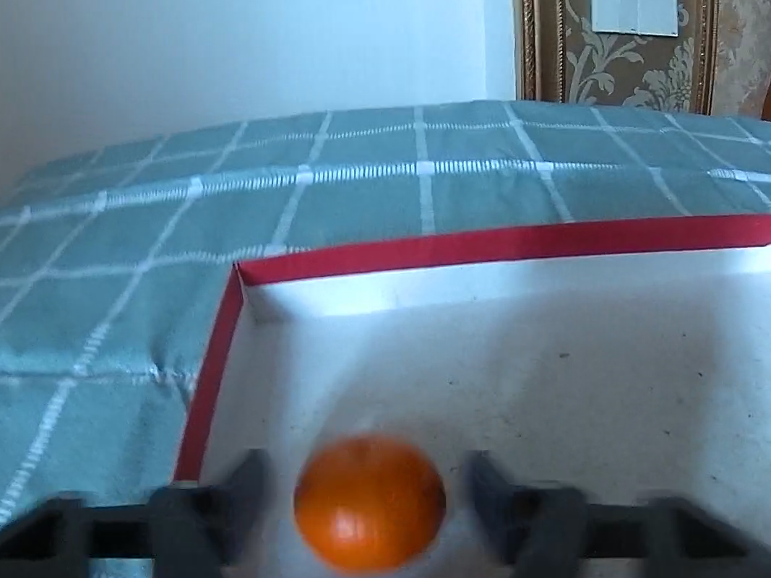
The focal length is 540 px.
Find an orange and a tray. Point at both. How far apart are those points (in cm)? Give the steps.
Orange: at (370, 512), depth ≈ 13.3 cm
Tray: at (527, 248), depth ≈ 24.2 cm
Offset in the image plane ≈ 11.2 cm
Depth offset = 24.2 - 13.3 = 10.9 cm
Total distance = √(offset in the image plane² + depth offset²) = √(11.2² + 10.9²) = 15.6 cm
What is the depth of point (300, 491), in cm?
14.5
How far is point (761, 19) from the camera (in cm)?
71.3
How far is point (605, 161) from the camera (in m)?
0.380
